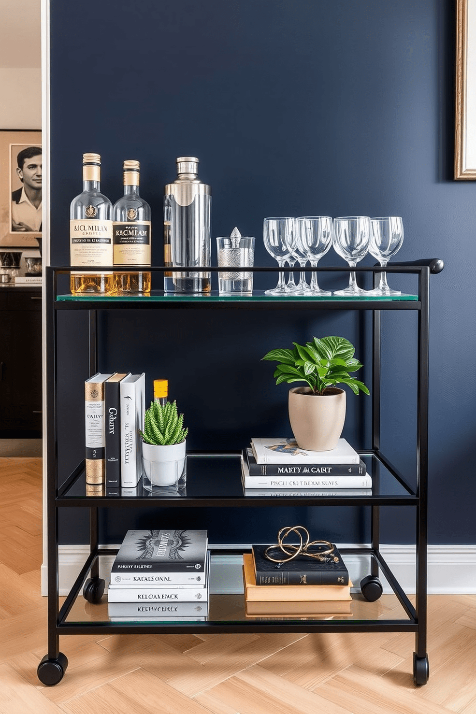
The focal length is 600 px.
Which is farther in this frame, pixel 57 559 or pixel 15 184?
pixel 15 184

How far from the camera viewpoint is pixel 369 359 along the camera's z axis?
1741 mm

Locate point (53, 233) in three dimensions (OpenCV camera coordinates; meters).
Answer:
(-0.52, -0.35, 1.69)

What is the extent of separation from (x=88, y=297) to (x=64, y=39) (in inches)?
32.6

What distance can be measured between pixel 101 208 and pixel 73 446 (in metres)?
0.70

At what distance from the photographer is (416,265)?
1.41 m

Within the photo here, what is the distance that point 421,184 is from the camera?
67.0 inches

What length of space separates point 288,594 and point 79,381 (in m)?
0.82

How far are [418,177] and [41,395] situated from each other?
238cm

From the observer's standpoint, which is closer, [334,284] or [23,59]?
[334,284]

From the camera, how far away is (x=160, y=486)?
1.42m

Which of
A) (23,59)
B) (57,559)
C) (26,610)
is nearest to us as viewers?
(57,559)

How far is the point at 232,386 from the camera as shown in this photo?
5.72 ft

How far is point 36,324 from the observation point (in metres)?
3.36

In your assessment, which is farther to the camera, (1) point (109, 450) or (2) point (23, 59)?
(2) point (23, 59)

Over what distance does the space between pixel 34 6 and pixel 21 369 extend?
1820 millimetres

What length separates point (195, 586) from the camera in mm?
1394

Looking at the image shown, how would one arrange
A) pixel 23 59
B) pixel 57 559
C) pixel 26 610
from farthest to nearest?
1. pixel 23 59
2. pixel 26 610
3. pixel 57 559

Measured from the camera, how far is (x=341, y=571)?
55.8 inches

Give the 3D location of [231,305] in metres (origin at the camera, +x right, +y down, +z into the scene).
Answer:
(-0.01, -0.11, 1.31)

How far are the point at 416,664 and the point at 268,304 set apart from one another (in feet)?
2.87

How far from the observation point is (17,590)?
1797 mm

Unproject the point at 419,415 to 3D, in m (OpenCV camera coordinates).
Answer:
(0.41, 0.13, 1.35)
